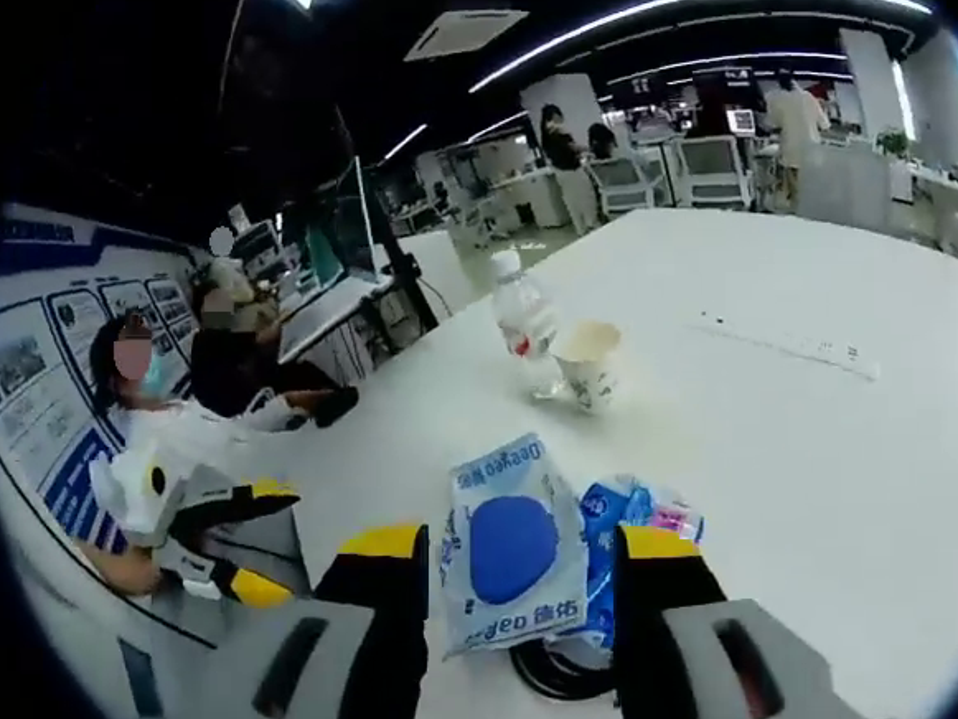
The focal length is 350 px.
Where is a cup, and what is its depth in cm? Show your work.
Position in the image: (584, 352)
Endpoints: (577, 324), (613, 399)
Size in pixels = √((613 − 577)² + (399 − 324)²) = 83 px
Physical size ≈ 8.8 cm
Depth = focal length × physical size / size in pixels = 350 × 8.8 / 83 = 37.1 cm
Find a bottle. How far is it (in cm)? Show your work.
Position in the image: (525, 314)
Endpoints: (503, 333), (555, 311)
Size in pixels = √((555 − 503)² + (333 − 311)²) = 56 px
Physical size ≈ 6.1 cm
Depth = focal length × physical size / size in pixels = 350 × 6.1 / 56 = 38.1 cm
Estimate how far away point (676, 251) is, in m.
0.65
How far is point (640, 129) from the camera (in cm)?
272.3
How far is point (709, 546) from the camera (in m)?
0.21
